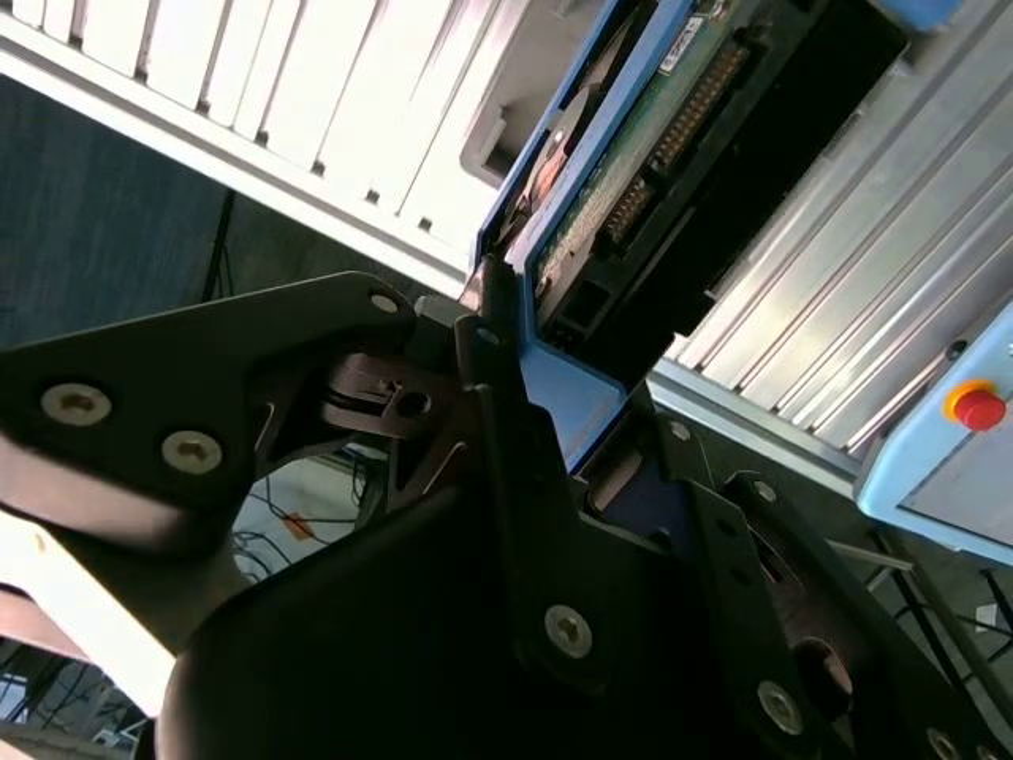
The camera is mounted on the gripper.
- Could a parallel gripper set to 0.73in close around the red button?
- no
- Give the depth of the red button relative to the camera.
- 17.3in
